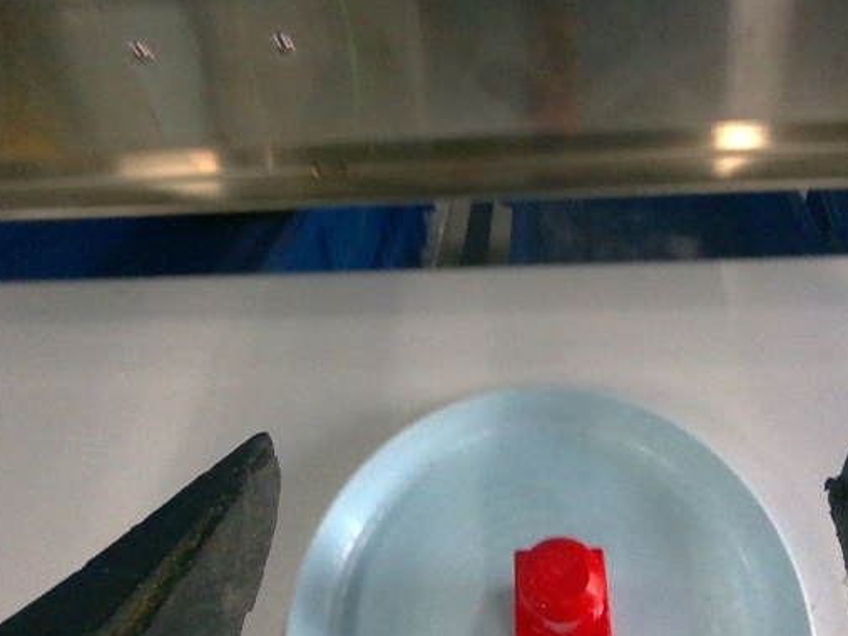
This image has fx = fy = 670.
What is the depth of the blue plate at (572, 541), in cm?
24.9
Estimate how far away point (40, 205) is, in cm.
31.0
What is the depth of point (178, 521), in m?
0.08
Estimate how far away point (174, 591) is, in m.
0.07
